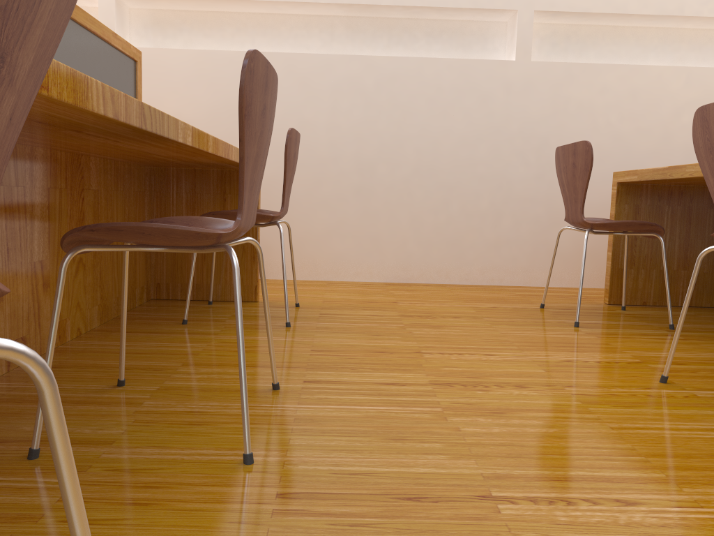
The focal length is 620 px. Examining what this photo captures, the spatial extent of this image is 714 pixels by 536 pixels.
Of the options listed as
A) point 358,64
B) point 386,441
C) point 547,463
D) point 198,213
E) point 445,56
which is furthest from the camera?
point 445,56

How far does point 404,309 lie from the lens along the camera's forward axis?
2567 mm

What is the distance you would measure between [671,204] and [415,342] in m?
1.58

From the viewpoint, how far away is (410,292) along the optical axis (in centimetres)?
305

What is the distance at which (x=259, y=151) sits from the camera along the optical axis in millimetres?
1134

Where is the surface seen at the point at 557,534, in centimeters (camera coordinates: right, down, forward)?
(27, 36, 84)

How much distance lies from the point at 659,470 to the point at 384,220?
95.1 inches

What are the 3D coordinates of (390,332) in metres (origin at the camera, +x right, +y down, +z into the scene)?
(0.12, 0.22, 2.11)

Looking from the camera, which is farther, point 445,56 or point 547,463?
point 445,56

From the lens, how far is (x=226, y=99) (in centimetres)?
329

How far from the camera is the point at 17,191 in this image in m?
1.54

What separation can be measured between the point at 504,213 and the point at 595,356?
1630 mm

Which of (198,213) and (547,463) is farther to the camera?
(198,213)

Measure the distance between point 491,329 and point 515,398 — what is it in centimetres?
80

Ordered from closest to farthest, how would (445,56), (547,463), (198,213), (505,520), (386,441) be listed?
(505,520) → (547,463) → (386,441) → (198,213) → (445,56)

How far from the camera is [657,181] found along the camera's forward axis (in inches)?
99.3

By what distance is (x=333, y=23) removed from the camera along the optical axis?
346 centimetres

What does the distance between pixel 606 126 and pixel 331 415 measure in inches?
107

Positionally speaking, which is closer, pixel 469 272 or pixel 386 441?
pixel 386 441

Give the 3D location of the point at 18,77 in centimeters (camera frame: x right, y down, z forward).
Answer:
(-18, -10, 32)

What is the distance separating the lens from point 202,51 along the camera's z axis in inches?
128

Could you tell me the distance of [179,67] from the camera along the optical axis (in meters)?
3.26

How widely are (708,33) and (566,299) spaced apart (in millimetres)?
1841
